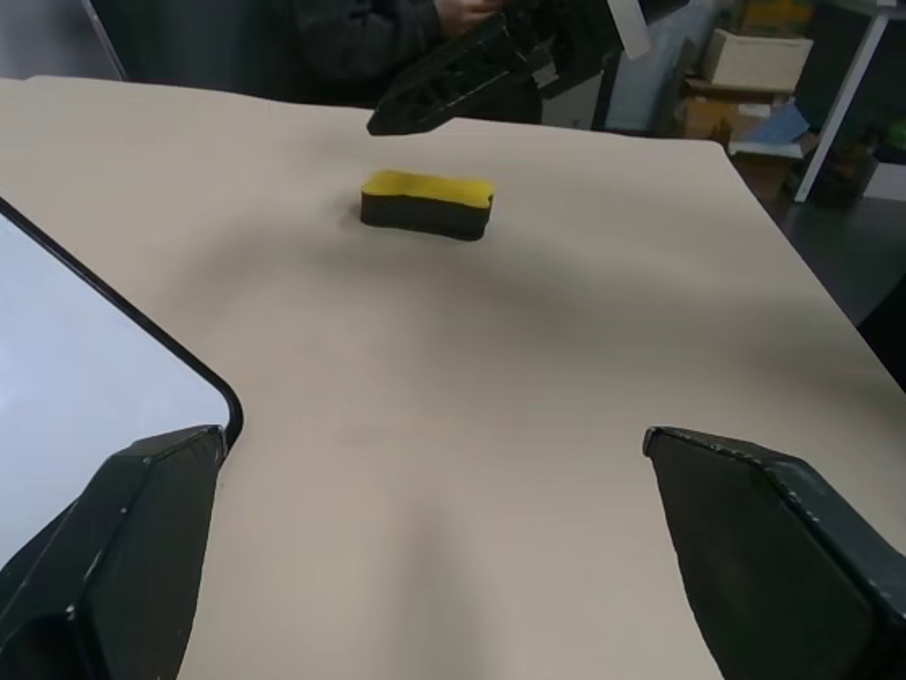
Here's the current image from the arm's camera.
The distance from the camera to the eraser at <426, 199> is 360 millimeters.
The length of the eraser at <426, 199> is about 72 millimeters.
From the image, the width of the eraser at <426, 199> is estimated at 34 millimeters.
